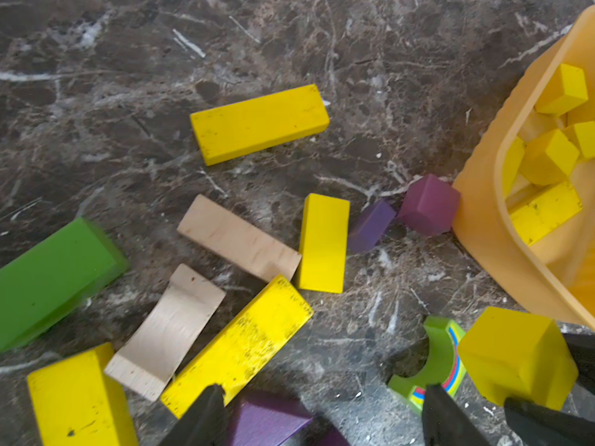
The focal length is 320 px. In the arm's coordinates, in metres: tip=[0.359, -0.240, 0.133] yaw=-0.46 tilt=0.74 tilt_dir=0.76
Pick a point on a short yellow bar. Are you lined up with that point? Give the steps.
Short yellow bar: pixel (324, 226)
Going straight down, the gripper lands at: (271, 351)
Gap right in the picture: about 0.035 m
Gap up in the picture: about 0.072 m
Picture right, in the arm's axes = (cos(yaw), sin(yaw)) = (cos(-0.46), sin(-0.46)) = (0.896, -0.444)
Picture up, in the arm's axes = (-sin(yaw), cos(yaw)) = (0.444, 0.896)
Move = gap right * picture right + gap up * picture up = 0.035 * (0.896, -0.444) + 0.072 * (0.444, 0.896) = (0.063, 0.049) m
Goal = tip + move = (0.359, -0.240) + (0.063, 0.049) = (0.422, -0.191) m
Length of the move = sqrt(0.063^2 + 0.049^2) = 0.080 m
Lined up (within 0.02 m)? 0.080 >= 0.02, so no
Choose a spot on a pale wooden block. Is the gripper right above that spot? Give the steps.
Pale wooden block: pixel (145, 361)
Going straight down, the gripper lands at: (271, 351)
Gap right in the picture: about -0.066 m
Gap up in the picture: about -0.002 m
Picture right, in the arm's axes = (cos(yaw), sin(yaw)) = (cos(-0.46), sin(-0.46)) = (0.896, -0.444)
Picture up, in the arm's axes = (-sin(yaw), cos(yaw)) = (0.444, 0.896)
Move = gap right * picture right + gap up * picture up = -0.066 * (0.896, -0.444) + (-0.002) * (0.444, 0.896) = (-0.060, 0.028) m
Goal = tip + move = (0.359, -0.240) + (-0.060, 0.028) = (0.299, -0.212) m
Length of the move = sqrt((-0.060)^2 + 0.028^2) = 0.066 m
Lined up (within 0.02 m)? 0.066 >= 0.02, so no
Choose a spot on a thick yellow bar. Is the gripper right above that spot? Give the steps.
Thick yellow bar: pixel (241, 128)
Going straight down, the gripper lands at: (271, 351)
Gap right in the picture: about -0.023 m
Gap up in the picture: about 0.129 m
Picture right, in the arm's axes = (cos(yaw), sin(yaw)) = (cos(-0.46), sin(-0.46)) = (0.896, -0.444)
Picture up, in the arm's axes = (-sin(yaw), cos(yaw)) = (0.444, 0.896)
Move = gap right * picture right + gap up * picture up = -0.023 * (0.896, -0.444) + 0.129 * (0.444, 0.896) = (0.037, 0.126) m
Goal = tip + move = (0.359, -0.240) + (0.037, 0.126) = (0.396, -0.114) m
Length of the move = sqrt(0.037^2 + 0.126^2) = 0.131 m
Lined up (within 0.02 m)? 0.131 >= 0.02, so no
